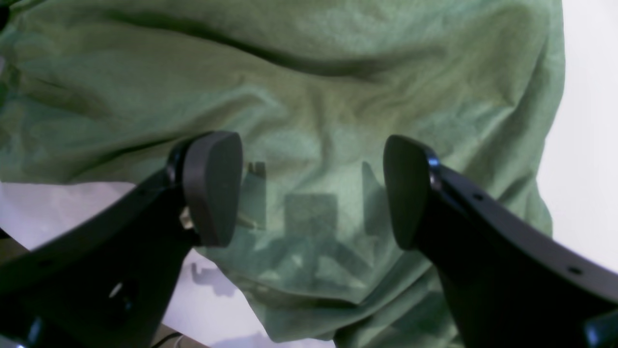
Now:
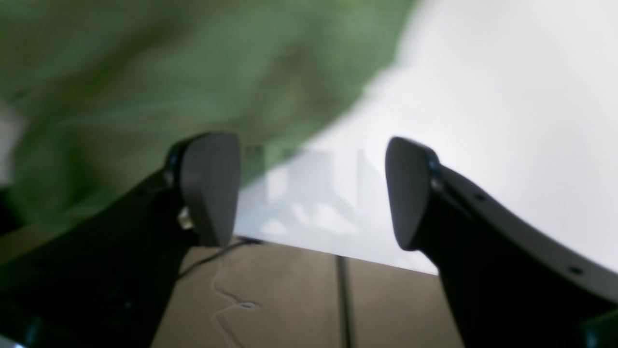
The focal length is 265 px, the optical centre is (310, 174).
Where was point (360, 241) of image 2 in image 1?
out of view
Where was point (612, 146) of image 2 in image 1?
out of view
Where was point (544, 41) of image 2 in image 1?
hidden
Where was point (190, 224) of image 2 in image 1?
on the gripper
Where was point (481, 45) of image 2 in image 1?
hidden
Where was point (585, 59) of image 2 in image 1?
hidden
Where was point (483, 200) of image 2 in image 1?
on the gripper
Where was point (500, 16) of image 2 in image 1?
hidden
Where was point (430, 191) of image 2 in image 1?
on the gripper
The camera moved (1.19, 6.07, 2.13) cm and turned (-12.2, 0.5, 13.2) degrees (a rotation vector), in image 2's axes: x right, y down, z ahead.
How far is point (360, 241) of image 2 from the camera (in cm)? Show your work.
In image 1: out of view, so can't triangulate
Depth by eye: about 21.8 cm
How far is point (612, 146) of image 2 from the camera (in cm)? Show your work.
In image 1: out of view, so can't triangulate
Depth by eye: about 18.2 cm
